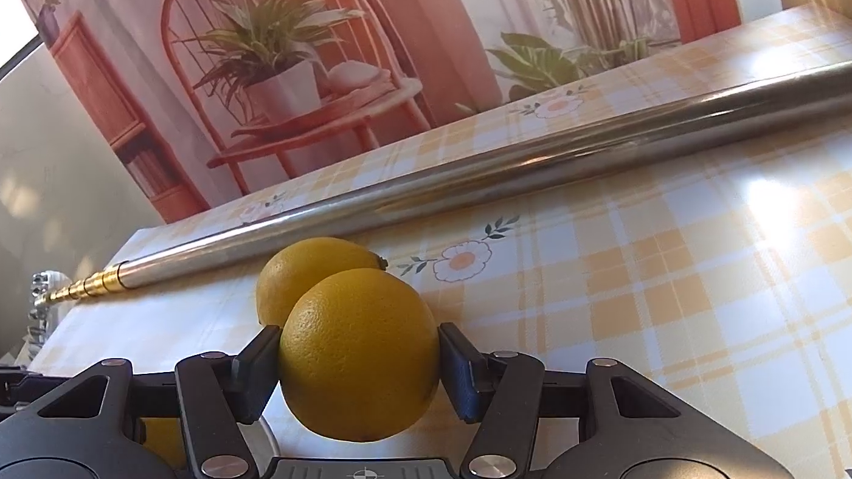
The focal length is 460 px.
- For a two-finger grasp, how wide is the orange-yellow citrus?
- about 4.5 centimeters
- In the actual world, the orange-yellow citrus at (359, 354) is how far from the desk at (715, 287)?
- about 13.5 centimeters
